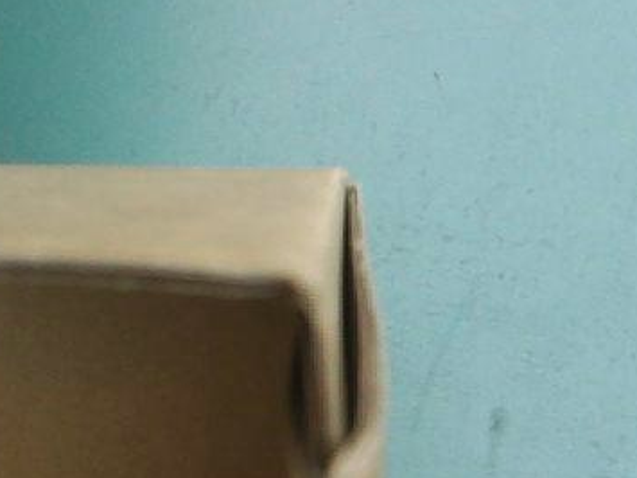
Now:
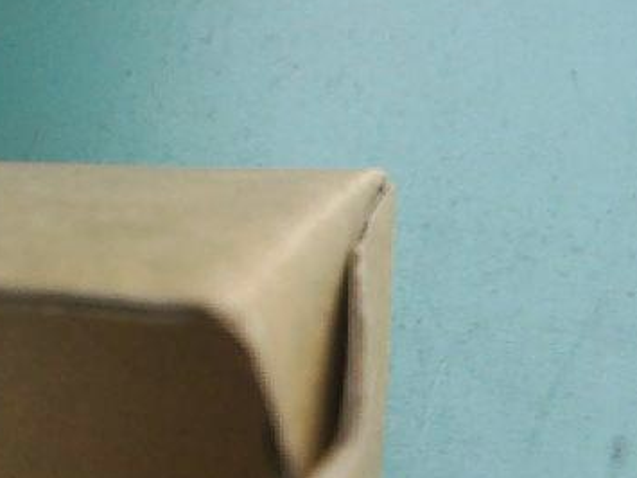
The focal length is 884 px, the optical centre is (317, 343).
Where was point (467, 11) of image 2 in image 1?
[333, 23]
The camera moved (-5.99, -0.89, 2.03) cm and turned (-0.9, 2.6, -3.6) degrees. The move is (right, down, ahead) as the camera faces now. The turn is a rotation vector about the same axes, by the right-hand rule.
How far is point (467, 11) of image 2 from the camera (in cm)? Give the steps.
Match in image 1: (333, 23)
Lens distortion: small
With the camera's turn undone = (333, 23) rotated by (0.9, -2.6, 3.6) degrees = (313, 8)
Parallax in x = 313 - 467 = -154 px
Pixels from centre = 313 - 317 = -4 px
Depth = (focal length × move right - pixels from centre × move ahead) / parallax = (884 × (-5.99) - (-4) × 2.03) / (-154) = (-5295.16 - (-8.12)) / (-154) = -5287.04 / (-154) = 34.3 cm
